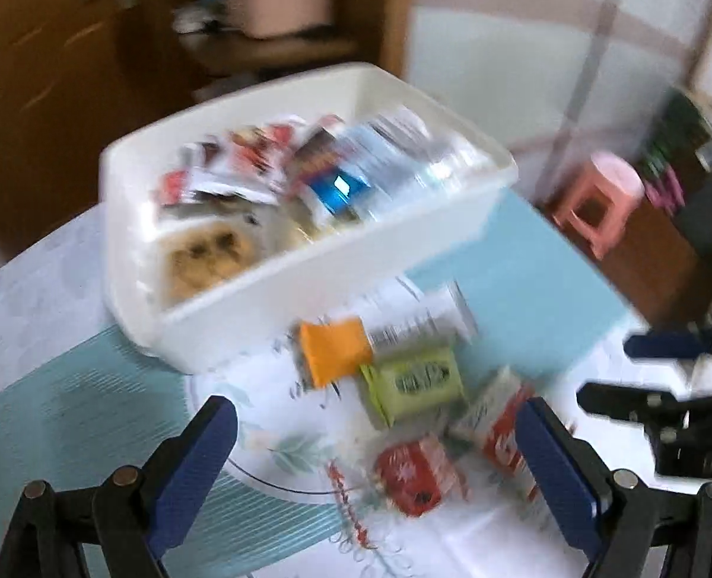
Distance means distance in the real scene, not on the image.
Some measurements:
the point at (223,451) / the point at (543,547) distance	225 mm.
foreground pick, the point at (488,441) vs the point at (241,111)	The point at (488,441).
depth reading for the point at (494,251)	326 mm.
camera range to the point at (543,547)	178 mm.
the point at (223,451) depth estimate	97 mm.
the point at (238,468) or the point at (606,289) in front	The point at (238,468).
